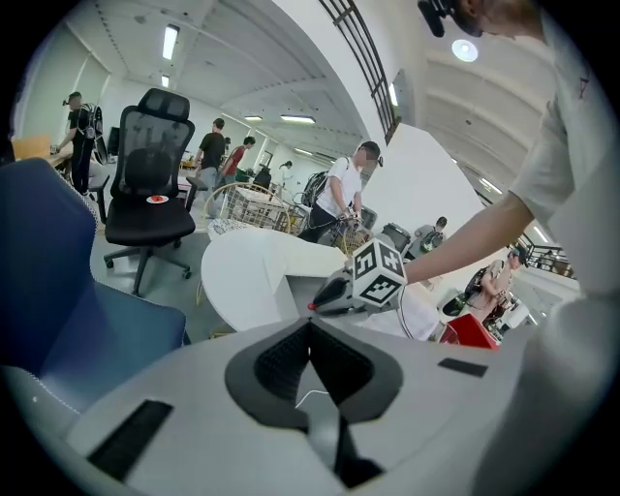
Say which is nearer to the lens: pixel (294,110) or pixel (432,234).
pixel (432,234)
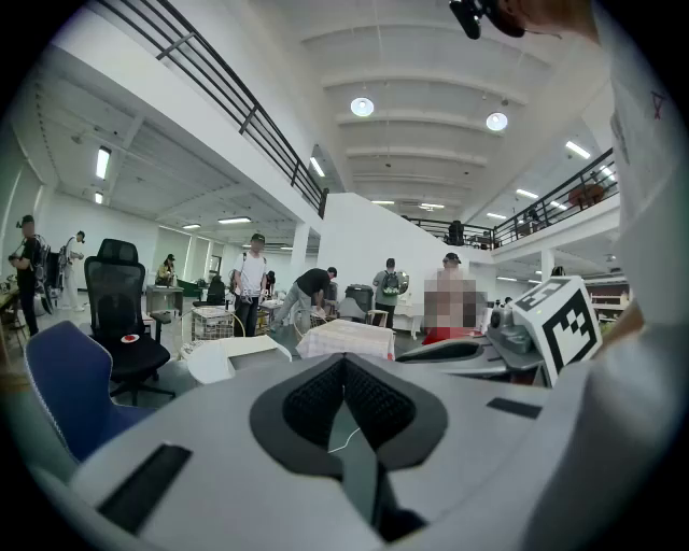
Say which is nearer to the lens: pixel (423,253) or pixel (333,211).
pixel (423,253)
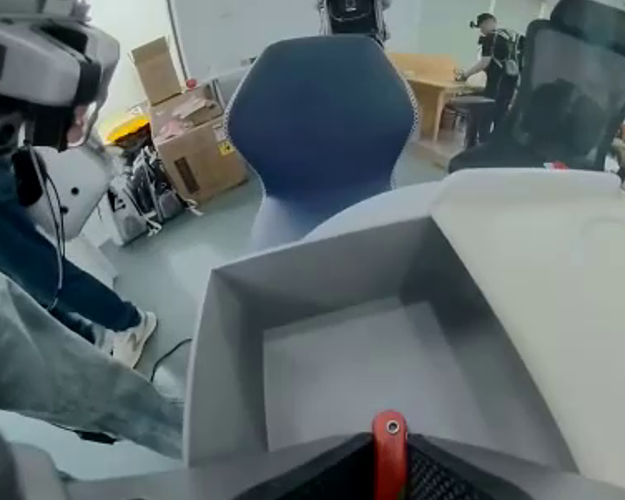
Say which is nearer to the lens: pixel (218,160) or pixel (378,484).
pixel (378,484)
